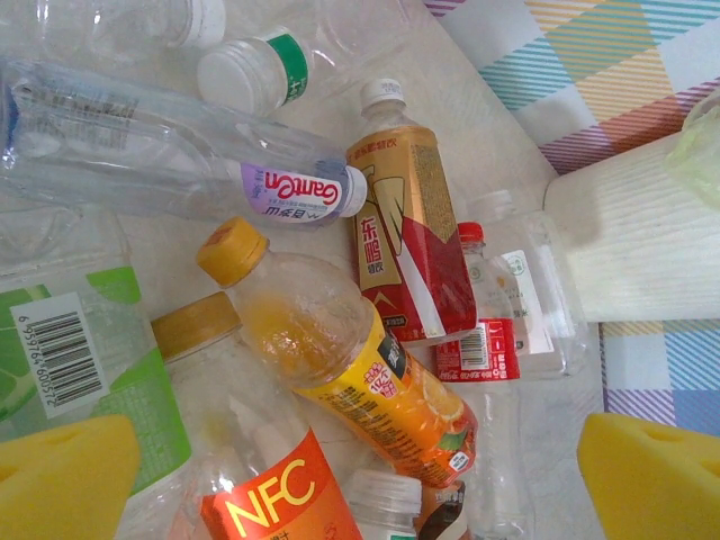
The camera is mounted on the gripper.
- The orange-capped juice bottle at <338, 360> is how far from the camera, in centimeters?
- 21.6 centimeters
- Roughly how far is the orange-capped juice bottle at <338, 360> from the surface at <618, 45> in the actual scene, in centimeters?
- 50.2 centimeters
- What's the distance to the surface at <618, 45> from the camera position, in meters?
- 0.487 meters
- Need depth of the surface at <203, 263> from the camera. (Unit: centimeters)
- 20.1 centimeters
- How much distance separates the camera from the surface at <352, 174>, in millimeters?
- 262 millimeters
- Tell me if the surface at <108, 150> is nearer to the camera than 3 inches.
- nope
